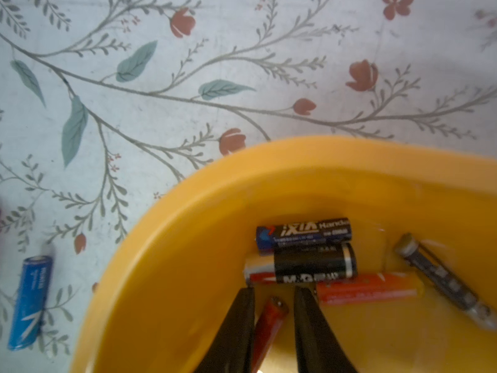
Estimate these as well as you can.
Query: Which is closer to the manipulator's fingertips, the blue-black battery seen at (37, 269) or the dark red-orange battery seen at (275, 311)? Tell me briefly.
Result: It's the dark red-orange battery that's closer.
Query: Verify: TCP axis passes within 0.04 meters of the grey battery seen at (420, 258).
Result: nope
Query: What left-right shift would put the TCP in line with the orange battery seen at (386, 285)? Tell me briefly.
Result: 0.048 meters to the right or so.
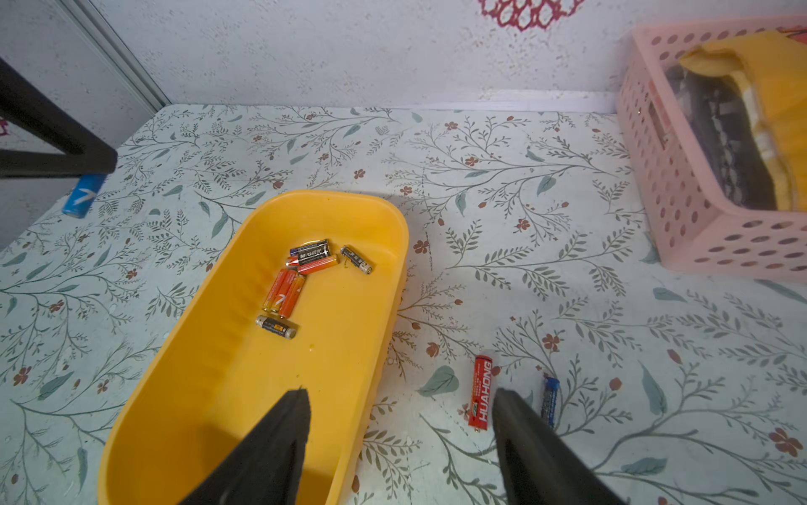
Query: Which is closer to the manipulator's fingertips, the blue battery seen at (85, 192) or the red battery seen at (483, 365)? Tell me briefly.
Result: It's the red battery that's closer.
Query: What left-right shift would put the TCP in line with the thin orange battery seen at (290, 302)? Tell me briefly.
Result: 0.112 meters to the left or so.
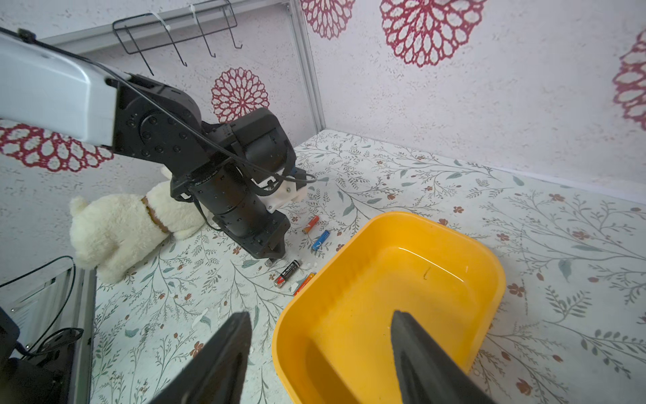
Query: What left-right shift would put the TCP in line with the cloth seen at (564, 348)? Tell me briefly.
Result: 0.249 meters to the right or so.
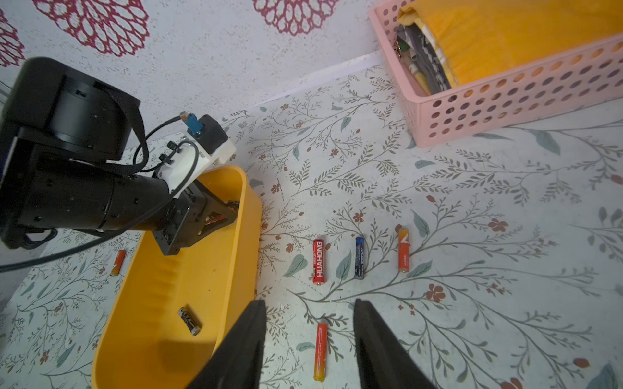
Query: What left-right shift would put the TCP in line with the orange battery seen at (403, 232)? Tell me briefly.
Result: 0.102 meters to the right or so.
